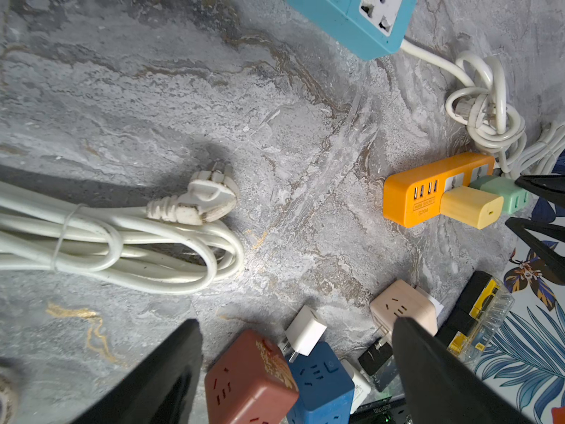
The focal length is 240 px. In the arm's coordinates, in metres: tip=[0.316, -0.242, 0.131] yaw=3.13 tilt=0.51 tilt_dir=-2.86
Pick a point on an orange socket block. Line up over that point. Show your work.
Orange socket block: at (414, 189)
Spot straight below the gripper: (237, 233)
Offset right in the image ≈ 0.177 m
Offset up in the image ≈ 0.011 m
Image right, in the arm's axes = (cos(yaw), sin(yaw)) = (cos(3.13), sin(3.13)) = (-1.000, 0.012)
Image up, in the arm's axes = (-sin(yaw), cos(yaw)) = (-0.012, -1.000)
Move = offset right × image right + offset up × image up = 0.177 × (-1.000, 0.012) + 0.011 × (-0.012, -1.000) = (-0.177, -0.009) m
Target = tip + move = (0.316, -0.242) + (-0.177, -0.009) = (0.139, -0.251) m
Length of the move = √((-0.177)² + (-0.009)²) = 0.177 m
Already lined up (within 0.02 m)? 0.177 ≥ 0.02, so no
